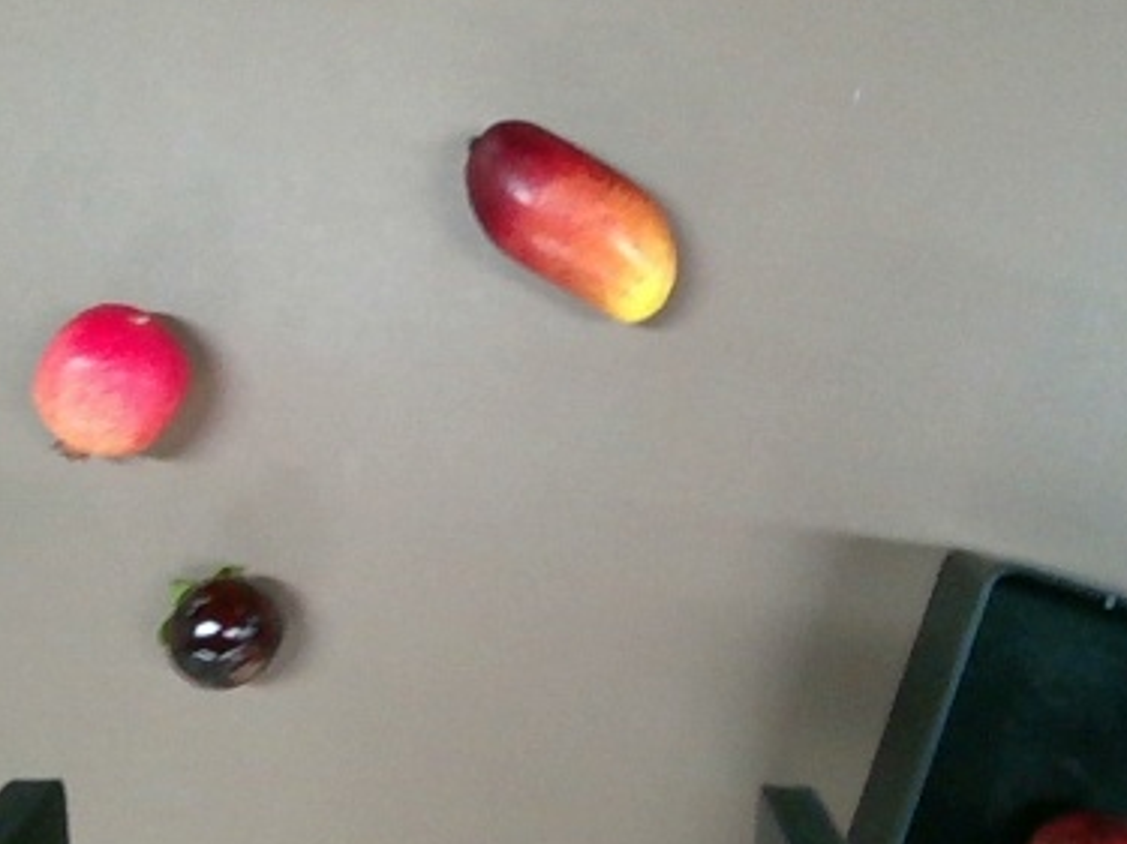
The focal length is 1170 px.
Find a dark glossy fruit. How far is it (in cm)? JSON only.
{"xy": [223, 626], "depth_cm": 60.1}
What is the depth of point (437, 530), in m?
0.63
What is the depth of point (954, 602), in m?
0.54
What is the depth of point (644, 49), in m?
0.60
